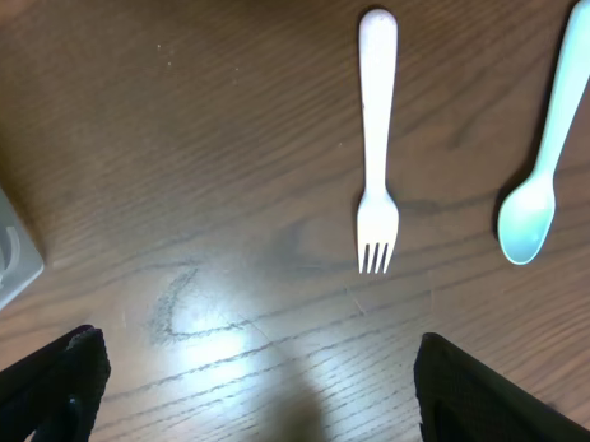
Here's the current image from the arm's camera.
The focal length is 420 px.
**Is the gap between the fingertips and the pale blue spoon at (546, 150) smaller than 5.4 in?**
No.

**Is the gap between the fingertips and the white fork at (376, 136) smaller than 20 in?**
Yes.

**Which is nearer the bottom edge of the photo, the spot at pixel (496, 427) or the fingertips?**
The spot at pixel (496, 427).

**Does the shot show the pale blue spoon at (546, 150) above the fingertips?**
Yes.

